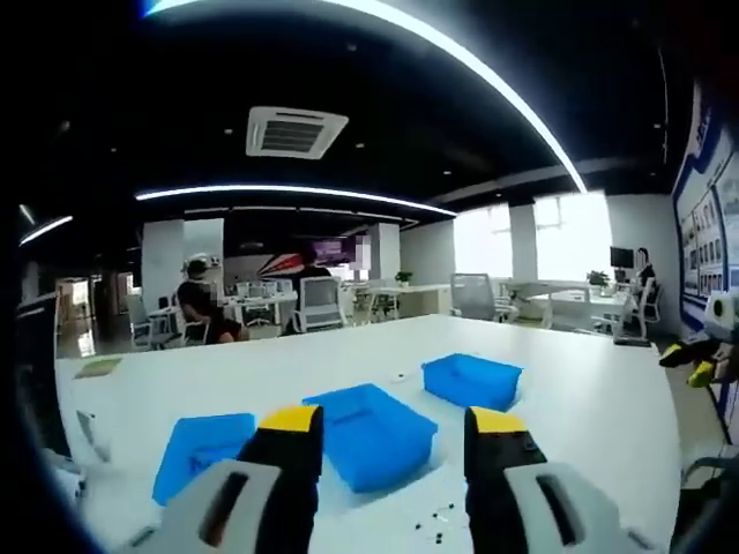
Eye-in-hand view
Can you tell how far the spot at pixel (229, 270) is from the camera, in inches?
160.2
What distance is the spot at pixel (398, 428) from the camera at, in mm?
305
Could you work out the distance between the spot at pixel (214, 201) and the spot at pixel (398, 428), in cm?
479.5
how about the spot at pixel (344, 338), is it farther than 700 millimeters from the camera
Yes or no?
yes
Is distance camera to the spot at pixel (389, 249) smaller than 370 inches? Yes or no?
yes
